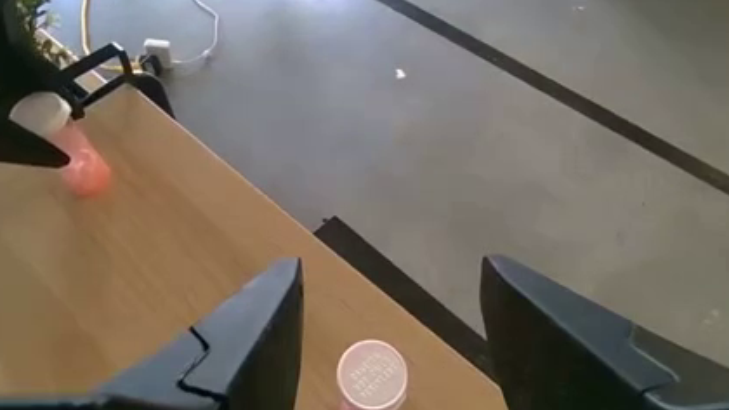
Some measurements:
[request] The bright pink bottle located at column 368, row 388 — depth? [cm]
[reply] 20.8 centimetres, roughly.
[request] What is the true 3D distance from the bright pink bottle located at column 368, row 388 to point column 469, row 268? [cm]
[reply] approx 124.7 centimetres
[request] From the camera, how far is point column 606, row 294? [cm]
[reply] Its depth is about 141.3 centimetres.
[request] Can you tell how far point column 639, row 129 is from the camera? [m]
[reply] I'd estimate 1.724 metres.
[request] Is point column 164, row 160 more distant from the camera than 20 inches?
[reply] No.
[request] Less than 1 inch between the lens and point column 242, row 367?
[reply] No.
